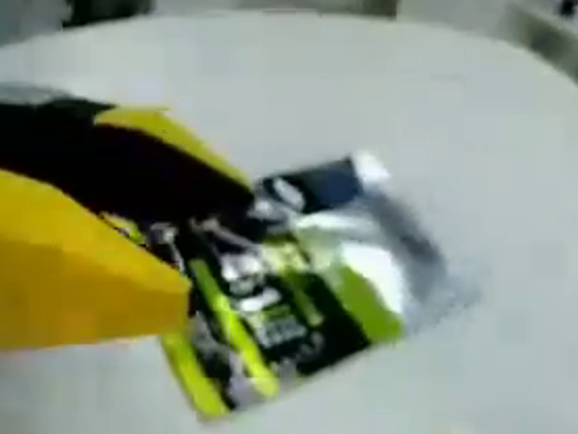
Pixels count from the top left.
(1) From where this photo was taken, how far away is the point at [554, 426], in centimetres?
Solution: 16.6 centimetres.
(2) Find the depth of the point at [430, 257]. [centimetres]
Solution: 23.7 centimetres.
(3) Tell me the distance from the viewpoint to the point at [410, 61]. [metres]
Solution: 0.501 metres.
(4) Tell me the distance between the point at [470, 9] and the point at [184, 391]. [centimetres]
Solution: 282.9 centimetres.
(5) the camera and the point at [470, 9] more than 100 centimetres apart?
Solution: Yes.
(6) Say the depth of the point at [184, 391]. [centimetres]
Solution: 15.7 centimetres.
